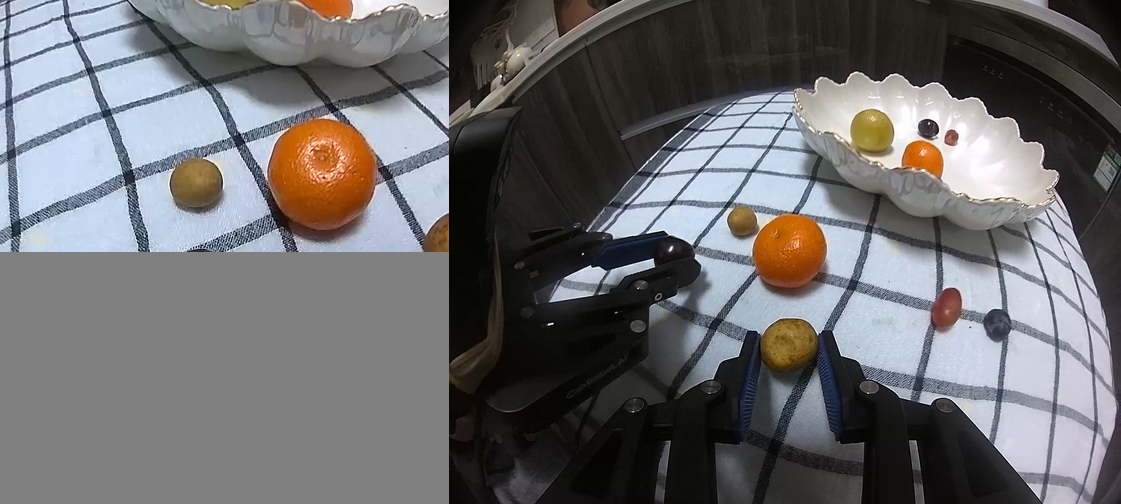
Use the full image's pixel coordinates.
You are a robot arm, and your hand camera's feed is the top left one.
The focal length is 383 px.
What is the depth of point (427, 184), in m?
0.168
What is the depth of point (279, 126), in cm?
20.5
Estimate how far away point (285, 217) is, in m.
0.166
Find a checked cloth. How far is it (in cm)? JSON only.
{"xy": [44, 102], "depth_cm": 23.4}
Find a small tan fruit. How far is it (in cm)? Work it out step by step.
Pixel: (195, 183)
Edge pixels: (169, 183), (224, 183)
Size in pixels = 224 - 169 = 55 px
Physical size ≈ 2.4 cm
Distance from the camera = focal length × physical size / size in pixels = 383 × 2.4 / 55 = 16.7 cm
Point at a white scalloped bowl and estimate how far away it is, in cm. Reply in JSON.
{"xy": [291, 34], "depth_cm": 18.0}
